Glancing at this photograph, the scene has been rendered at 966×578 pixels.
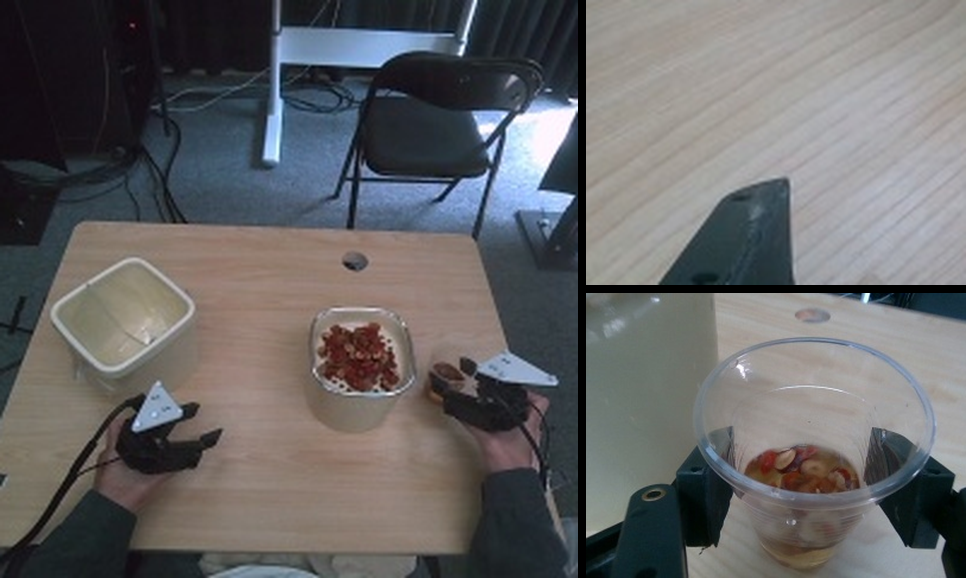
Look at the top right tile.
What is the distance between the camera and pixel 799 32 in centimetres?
20.9

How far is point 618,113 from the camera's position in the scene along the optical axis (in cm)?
18.8

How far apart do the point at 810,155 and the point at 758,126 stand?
0.062 feet

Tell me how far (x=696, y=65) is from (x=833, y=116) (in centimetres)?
4.8

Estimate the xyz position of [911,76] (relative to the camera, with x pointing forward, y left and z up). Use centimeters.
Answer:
(19.1, -4.3, 2.1)

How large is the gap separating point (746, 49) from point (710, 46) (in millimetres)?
12

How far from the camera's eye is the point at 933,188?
161 millimetres

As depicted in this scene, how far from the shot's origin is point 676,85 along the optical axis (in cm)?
19.5

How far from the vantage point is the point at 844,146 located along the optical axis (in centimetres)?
17.3

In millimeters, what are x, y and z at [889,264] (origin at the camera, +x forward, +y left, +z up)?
(146, -28, -30)

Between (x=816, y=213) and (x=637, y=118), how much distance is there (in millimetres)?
62

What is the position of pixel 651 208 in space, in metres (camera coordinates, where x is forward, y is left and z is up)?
(0.164, 0.031, -0.017)

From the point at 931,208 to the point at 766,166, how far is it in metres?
0.047

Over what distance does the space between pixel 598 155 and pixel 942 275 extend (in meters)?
0.099

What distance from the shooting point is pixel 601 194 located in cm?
16.8

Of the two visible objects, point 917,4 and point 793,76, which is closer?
point 793,76

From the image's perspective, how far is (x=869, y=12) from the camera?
215 mm

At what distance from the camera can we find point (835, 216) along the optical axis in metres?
0.158

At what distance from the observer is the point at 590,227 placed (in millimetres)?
161
